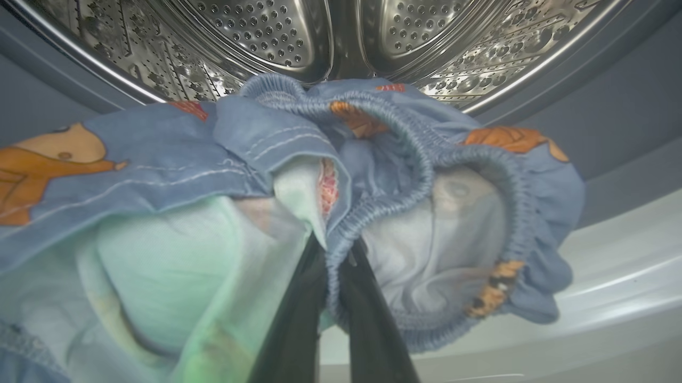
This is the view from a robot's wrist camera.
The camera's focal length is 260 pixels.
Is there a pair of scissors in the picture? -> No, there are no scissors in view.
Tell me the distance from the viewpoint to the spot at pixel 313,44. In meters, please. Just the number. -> 0.387
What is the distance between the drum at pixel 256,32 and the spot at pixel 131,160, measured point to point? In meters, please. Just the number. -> 0.348
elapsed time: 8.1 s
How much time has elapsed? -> 8.1 seconds
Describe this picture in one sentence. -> A dark gripper holds a blue garment with orange cartoon animals on it, along with some pale green fabric, in front of a shiny perforated metal drum.
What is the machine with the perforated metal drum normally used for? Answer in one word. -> Laundry
